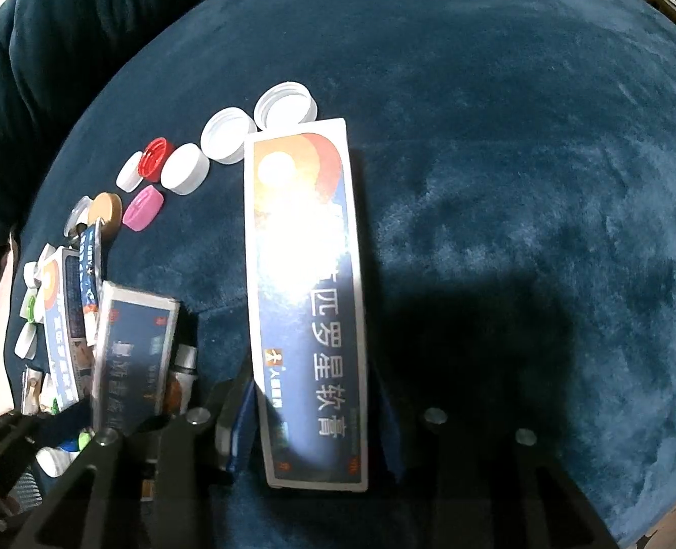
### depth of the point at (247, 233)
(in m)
roughly 0.099 metres

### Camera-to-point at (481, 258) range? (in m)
roughly 0.105 metres

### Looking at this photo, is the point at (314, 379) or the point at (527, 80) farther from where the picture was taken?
the point at (527, 80)

